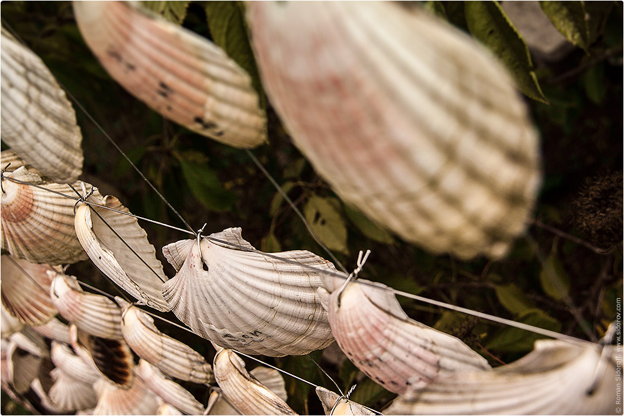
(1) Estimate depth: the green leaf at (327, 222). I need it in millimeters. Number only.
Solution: 445
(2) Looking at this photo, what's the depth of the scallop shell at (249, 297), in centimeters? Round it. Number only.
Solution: 31
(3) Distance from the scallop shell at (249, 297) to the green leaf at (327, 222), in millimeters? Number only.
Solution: 153
